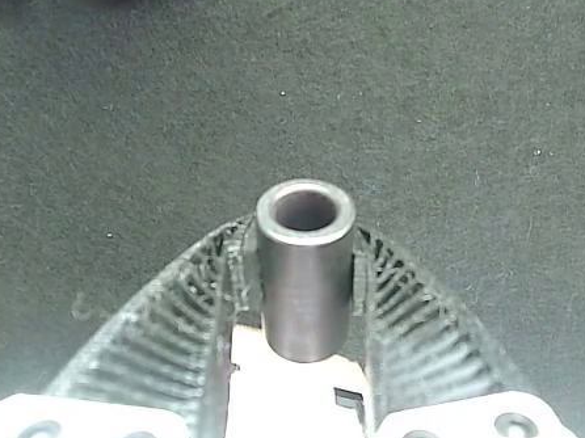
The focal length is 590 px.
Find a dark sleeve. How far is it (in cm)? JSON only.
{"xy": [306, 290], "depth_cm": 11.8}
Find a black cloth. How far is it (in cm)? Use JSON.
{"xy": [529, 76], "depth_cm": 24.7}
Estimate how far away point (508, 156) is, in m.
0.249
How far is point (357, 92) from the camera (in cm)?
24.4
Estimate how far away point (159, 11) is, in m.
0.237
